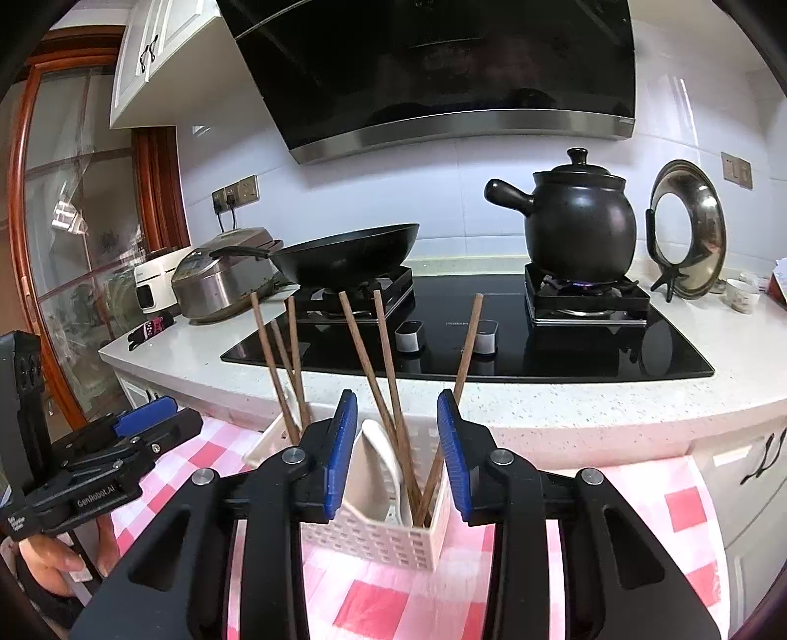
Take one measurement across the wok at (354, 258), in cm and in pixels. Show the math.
Physical size ~ 24.5 cm
Endpoints: (284, 275), (412, 245)
Size in pixels = sqrt((412 - 284)**2 + (275 - 245)**2) = 131 px
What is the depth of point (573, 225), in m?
0.383
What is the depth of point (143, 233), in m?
0.967
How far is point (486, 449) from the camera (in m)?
0.084
